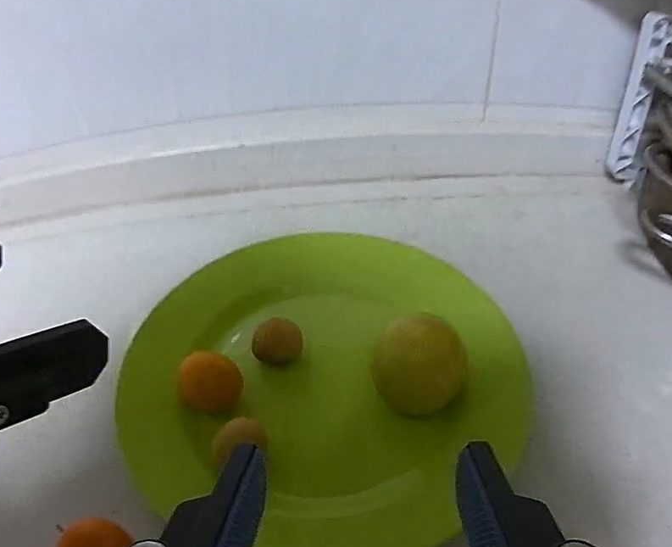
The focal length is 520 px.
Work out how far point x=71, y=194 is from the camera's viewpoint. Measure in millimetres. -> approximately 416 millimetres
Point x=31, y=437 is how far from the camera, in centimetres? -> approximately 26.4 centimetres
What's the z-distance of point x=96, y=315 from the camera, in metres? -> approximately 0.337 metres
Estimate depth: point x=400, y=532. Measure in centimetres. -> approximately 20.8 centimetres
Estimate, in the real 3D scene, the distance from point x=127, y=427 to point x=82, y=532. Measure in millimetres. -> approximately 69 millimetres
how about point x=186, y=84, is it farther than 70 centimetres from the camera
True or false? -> false
